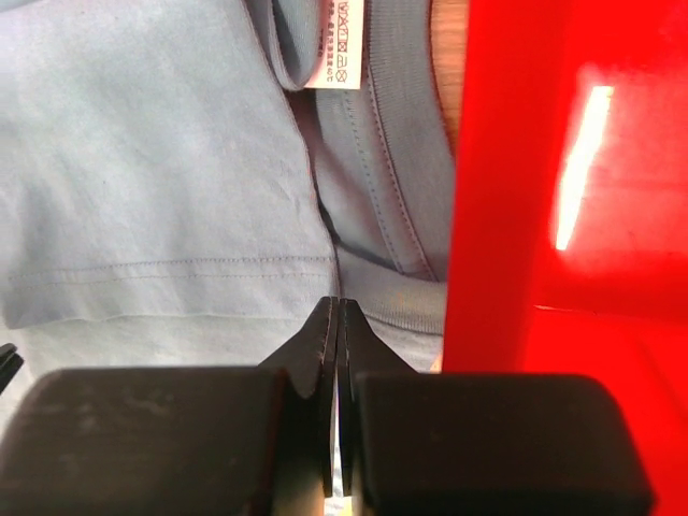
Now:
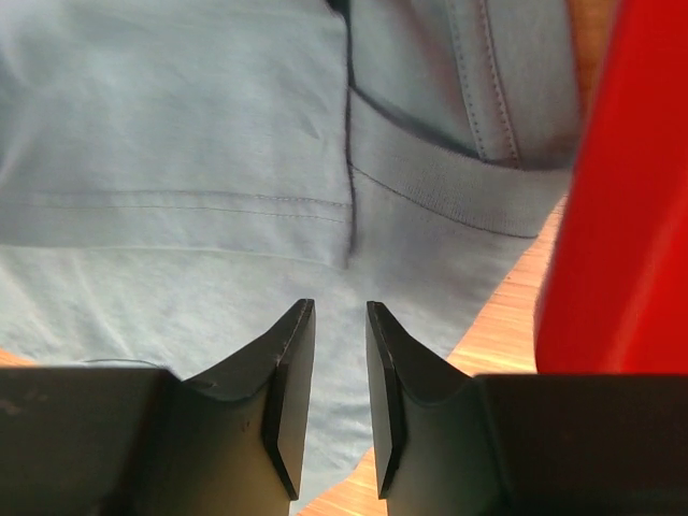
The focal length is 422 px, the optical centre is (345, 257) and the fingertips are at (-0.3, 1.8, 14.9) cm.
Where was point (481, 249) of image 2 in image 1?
[406, 346]
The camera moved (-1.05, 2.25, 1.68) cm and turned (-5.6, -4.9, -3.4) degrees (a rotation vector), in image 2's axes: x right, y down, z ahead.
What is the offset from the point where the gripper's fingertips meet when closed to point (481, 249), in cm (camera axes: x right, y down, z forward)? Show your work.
Match in image 1: (406, 346)
Lens distortion: small
Without the rotation = (406, 346) rotated by (5.6, 4.9, 3.4) degrees = (438, 309)
Disparity in y = 309 - 249 = 60 px
Pixels from centre = 309 - 257 = 52 px
Depth = (focal length * move down - pixels from centre * move ahead) / disparity = (422 * 2.25 - 52 * 1.68) / 60 = (949.5 - 87.36) / 60 = 862.14 / 60 = 14.4 cm
Right of the camera = (x - centre x) * depth / focal length = (481 - 345) * 14.4 / 422 = 4.6 cm
Down from the camera = (y - centre y) * depth / focal length = (249 - 257) * 14.4 / 422 = -0.3 cm
Offset = (right, down, depth) - fingertips = (4.6, -0.3, 14.4) - (-0.3, 1.8, 14.9) = (4.9, -2.1, -0.5) cm
Between the fingers? maybe
